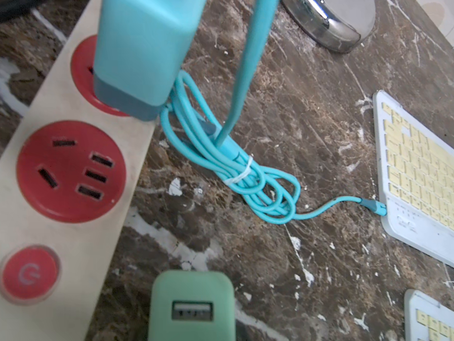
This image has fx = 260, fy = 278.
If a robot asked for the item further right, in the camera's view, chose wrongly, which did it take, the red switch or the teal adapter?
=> the red switch
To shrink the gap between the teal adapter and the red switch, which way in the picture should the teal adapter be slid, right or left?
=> left
